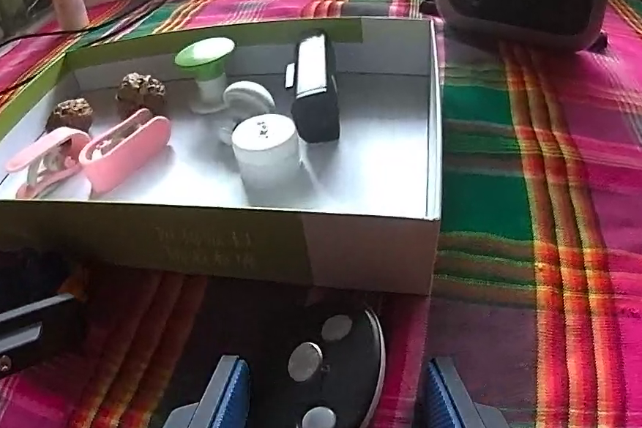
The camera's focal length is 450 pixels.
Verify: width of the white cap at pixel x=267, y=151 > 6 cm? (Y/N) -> N.
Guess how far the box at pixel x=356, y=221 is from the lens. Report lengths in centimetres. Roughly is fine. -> 12 cm or so.
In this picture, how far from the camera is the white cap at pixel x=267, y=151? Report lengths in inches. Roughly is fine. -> I'd say 7 in.
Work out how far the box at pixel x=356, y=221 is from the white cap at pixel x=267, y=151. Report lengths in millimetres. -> Looks like 65 mm.
